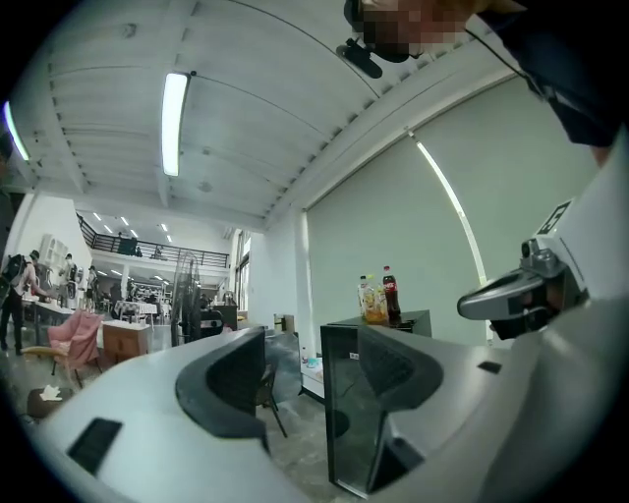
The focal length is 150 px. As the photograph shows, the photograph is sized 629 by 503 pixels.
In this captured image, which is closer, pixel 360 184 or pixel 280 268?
pixel 360 184

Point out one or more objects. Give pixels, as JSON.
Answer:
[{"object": "door", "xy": [344, 413]}]

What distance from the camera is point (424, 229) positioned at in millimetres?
984

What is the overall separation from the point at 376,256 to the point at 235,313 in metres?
2.786

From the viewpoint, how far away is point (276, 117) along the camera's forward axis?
1.217m

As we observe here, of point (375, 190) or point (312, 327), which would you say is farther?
point (312, 327)

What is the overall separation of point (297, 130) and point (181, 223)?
256.44 inches

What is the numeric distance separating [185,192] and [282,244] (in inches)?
76.47

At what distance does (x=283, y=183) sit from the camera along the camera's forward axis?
86.40 inches

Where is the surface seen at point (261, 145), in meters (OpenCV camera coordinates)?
(-0.604, -1.327, 1.529)

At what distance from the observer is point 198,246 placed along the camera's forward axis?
5.387 meters

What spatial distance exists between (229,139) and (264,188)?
37.57 inches

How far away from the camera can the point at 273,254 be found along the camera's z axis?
2597 mm

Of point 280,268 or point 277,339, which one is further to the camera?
point 280,268

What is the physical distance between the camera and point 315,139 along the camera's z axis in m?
1.539

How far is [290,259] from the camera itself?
2098 mm

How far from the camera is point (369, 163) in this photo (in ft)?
4.791

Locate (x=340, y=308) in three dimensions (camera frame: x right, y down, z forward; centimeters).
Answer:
(31.6, 59.6, 154.4)
